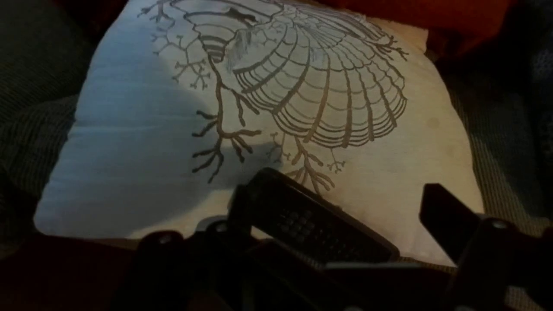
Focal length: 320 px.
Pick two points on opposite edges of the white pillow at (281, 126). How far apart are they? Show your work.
Real span ~ 38.1 cm
Opposite edges: (76, 111), (469, 140)
Span in the image = sqrt((469 - 76)**2 + (140 - 111)**2) = 394 px
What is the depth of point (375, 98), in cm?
31.1
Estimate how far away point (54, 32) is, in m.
0.460
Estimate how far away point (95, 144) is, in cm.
26.2
